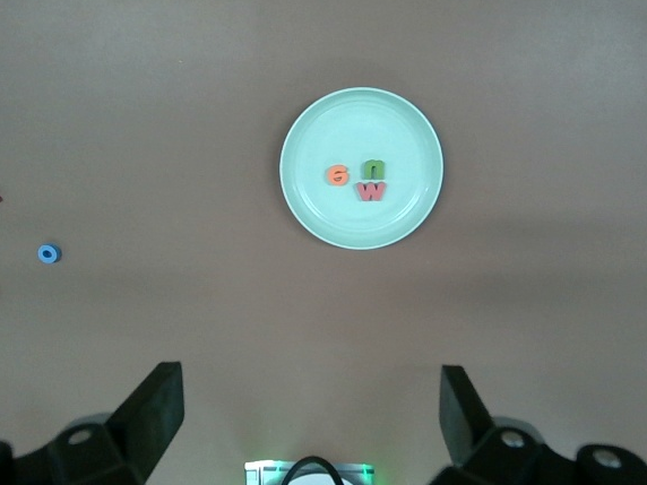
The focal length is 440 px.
1. Up-down offset from the TCP line to the green plate at pixel [319, 124], per the wrist camera?
Up: 12.7 cm.
2. Quick check: fingertips to the green plate at pixel [319, 124], along the approach axis, how far?
Around 39.2 cm.
